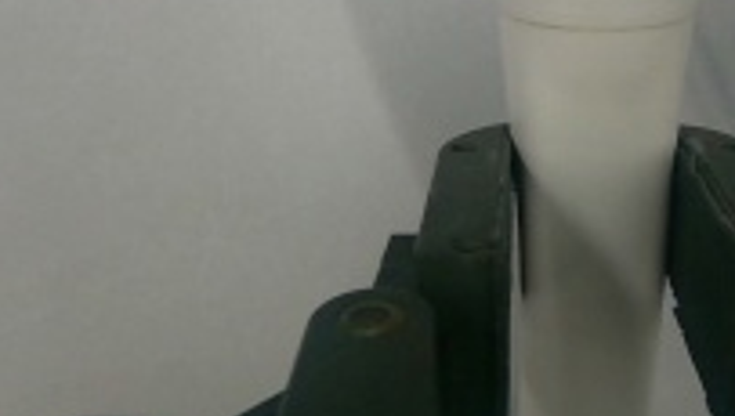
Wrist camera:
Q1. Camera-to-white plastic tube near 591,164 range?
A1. I'd say 8.7 centimetres.

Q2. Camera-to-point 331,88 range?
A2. I'd say 14.1 centimetres.

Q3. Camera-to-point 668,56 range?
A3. I'd say 8.1 centimetres.

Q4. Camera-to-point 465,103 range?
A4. I'd say 13.7 centimetres.

